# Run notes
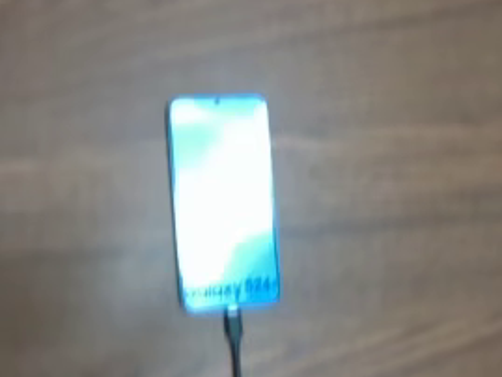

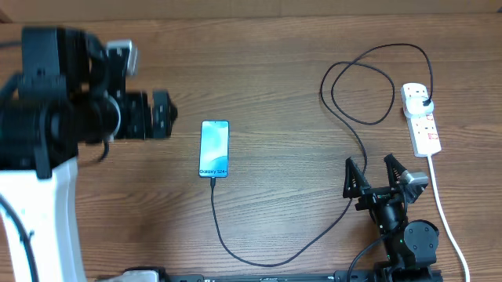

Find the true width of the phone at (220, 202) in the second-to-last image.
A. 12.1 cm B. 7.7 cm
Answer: B
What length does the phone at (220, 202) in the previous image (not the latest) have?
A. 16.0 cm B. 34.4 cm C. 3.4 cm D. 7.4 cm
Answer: A
